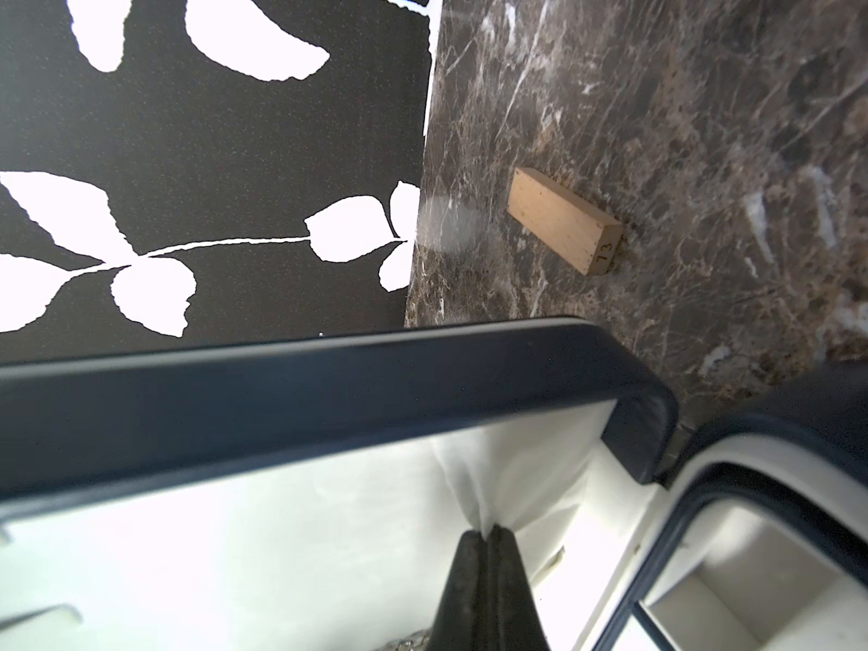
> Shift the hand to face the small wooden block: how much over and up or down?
Right 4.5 cm, up 5.1 cm
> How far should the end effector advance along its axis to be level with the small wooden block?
11.4 cm
